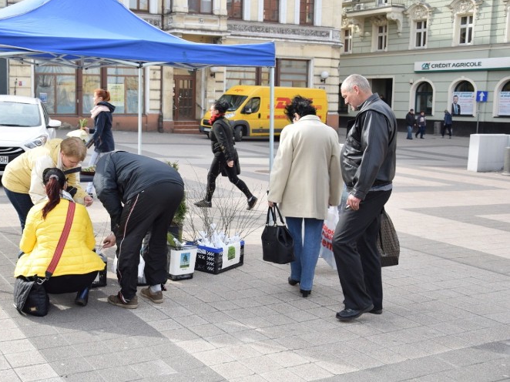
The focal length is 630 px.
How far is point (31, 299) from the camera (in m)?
4.867
